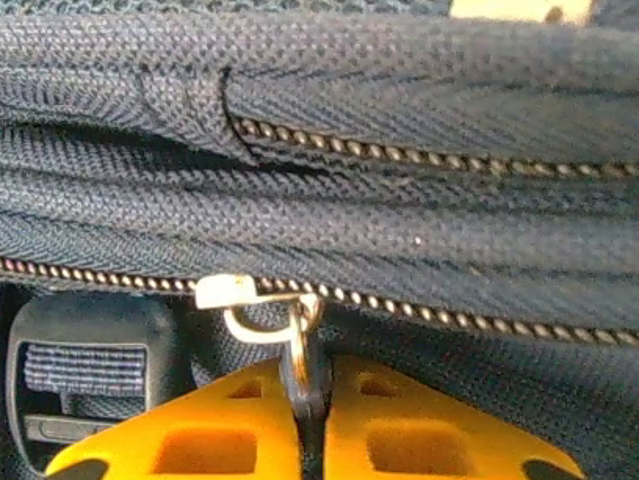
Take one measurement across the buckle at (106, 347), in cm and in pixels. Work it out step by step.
True size ≈ 3.0 cm
Edge pixels: (6, 402), (171, 312)
Size in pixels = √((171 - 6)² + (402 - 312)²) = 188 px
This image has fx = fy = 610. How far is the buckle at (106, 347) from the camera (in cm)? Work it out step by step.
Distance = focal length × true size / size in pixels = 610 × 3.0 / 188 = 9.7 cm
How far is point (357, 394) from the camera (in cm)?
7.9
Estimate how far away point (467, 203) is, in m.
0.07
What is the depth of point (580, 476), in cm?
6.1
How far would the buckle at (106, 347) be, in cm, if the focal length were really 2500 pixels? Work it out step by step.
Distance = focal length × true size / size in pixels = 2500 × 3.0 / 188 = 39.9 cm
